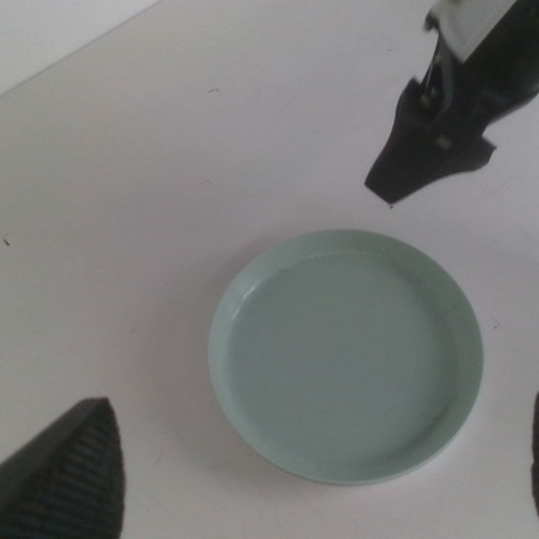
Is the mint green bowl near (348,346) left or right of the gripper, and by how much (m)? 0.024 m right
Along the gripper's pointing direction, how far is the fingertip plane from the mint green bowl (m)? Roughly 0.339 m
